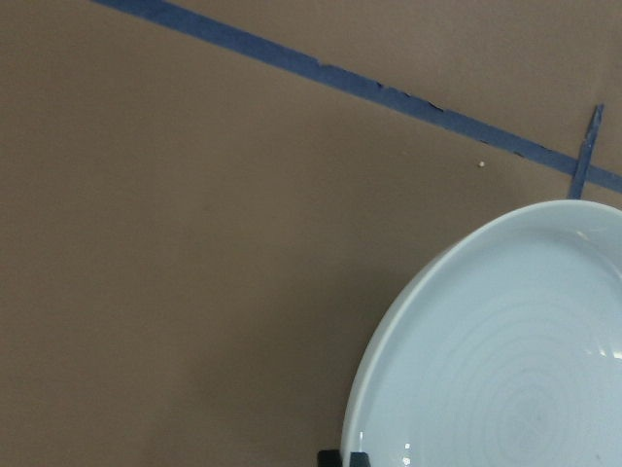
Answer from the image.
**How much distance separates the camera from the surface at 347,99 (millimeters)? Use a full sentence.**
The surface at 347,99 lies at roughly 219 millimeters from the camera.

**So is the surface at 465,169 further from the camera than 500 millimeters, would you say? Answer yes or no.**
no

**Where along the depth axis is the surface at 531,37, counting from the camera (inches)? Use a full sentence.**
The z-distance from the camera to the surface at 531,37 is 9.9 inches.

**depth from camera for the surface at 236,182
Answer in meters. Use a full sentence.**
The surface at 236,182 sits 0.203 meters from the camera.

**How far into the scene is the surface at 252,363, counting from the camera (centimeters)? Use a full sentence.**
From where the picture was taken, the surface at 252,363 is about 21.1 centimeters away.

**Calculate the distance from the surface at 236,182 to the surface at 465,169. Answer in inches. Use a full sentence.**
A string stretched from the surface at 236,182 to the surface at 465,169 would measure 4.8 inches.

